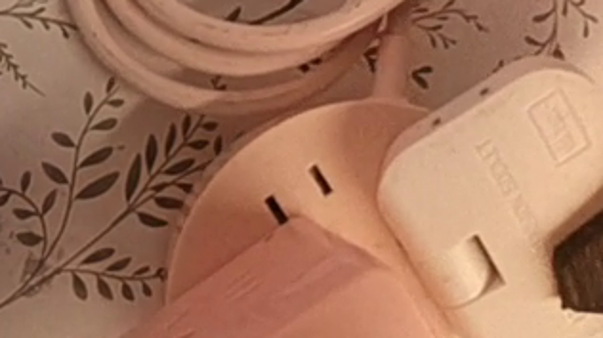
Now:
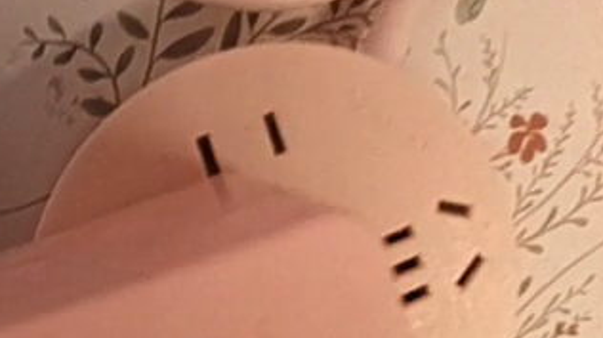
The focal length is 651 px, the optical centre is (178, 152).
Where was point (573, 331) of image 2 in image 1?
out of view
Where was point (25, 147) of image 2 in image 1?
out of view
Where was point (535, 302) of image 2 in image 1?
out of view
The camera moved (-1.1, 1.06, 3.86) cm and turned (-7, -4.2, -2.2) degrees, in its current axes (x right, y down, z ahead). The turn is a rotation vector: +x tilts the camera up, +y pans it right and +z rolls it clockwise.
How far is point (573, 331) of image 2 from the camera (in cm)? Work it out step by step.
In image 1: out of view, so can't triangulate
Depth ~ 15.6 cm
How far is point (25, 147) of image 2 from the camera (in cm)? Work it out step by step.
In image 1: out of view, so can't triangulate
Depth ~ 14.0 cm
